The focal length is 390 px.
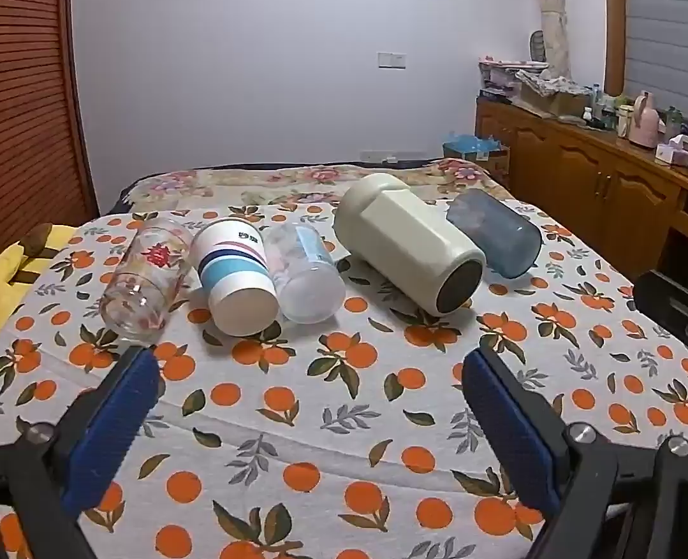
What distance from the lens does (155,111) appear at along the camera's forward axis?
192.5cm

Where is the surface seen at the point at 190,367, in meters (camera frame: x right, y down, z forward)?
(-0.112, 0.067, 0.271)

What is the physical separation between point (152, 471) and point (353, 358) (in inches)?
6.52

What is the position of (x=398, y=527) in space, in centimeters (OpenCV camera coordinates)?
(3.2, 13.5, 18.1)

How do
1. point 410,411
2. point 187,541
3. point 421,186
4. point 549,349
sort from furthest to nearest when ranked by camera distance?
point 421,186 → point 549,349 → point 410,411 → point 187,541

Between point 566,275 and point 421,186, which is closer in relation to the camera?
point 566,275

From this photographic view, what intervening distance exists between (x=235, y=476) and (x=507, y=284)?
0.316m

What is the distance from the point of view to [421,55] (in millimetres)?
2049

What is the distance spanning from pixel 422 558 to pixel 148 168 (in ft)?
7.975

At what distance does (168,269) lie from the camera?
0.987 ft

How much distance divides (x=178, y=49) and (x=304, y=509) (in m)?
2.286

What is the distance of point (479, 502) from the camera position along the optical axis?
192 millimetres

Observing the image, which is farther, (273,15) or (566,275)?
(273,15)

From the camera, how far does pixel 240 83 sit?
1.956 metres

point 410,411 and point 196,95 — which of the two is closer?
point 410,411

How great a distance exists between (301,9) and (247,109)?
667mm

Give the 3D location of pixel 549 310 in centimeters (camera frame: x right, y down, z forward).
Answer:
(20.3, 3.4, 34.9)

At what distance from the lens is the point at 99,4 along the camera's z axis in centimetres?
147.8

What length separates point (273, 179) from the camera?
1.407m

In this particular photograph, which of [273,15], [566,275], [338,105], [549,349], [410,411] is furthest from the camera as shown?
[338,105]

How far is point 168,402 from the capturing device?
0.787 ft

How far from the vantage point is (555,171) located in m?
1.660

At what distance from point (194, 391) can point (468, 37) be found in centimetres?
253.1
